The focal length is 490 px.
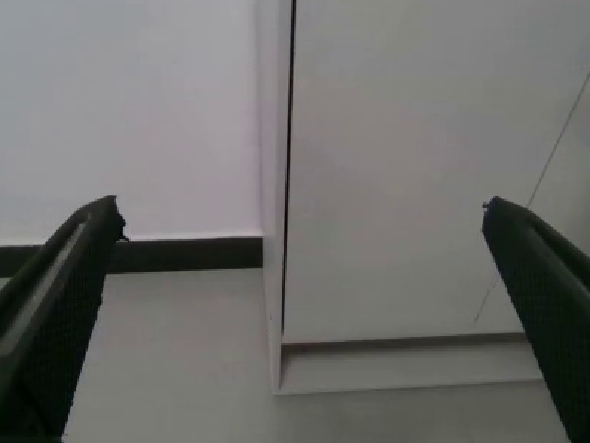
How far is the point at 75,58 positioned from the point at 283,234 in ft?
1.121

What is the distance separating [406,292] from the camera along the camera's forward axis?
0.517m

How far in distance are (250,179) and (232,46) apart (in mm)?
186

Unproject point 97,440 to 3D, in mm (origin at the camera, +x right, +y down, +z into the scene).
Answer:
(-244, 269, 574)

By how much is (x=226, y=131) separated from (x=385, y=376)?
0.385 meters

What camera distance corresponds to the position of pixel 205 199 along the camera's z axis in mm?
698

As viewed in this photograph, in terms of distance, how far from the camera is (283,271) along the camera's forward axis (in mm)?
473

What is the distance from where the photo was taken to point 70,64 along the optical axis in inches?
22.03

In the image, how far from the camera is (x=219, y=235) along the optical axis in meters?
0.740

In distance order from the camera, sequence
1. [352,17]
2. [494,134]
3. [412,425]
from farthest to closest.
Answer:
1. [412,425]
2. [494,134]
3. [352,17]

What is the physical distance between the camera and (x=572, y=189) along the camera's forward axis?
45.0 centimetres

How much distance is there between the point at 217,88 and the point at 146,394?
1.327 feet

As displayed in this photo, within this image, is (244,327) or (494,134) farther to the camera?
(244,327)

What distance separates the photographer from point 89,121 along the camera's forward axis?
60.3 cm

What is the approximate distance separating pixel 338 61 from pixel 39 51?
394mm

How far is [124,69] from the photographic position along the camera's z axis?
0.571 meters

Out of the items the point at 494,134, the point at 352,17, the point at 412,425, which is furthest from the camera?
the point at 412,425

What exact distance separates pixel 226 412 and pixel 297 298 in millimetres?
221

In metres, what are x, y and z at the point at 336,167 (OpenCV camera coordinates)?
(0.032, -0.044, 0.400)

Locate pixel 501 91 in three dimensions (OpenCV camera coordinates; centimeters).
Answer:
(15.5, -9.8, 37.8)

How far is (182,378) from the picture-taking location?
64.0cm

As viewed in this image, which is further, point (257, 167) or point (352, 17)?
point (257, 167)
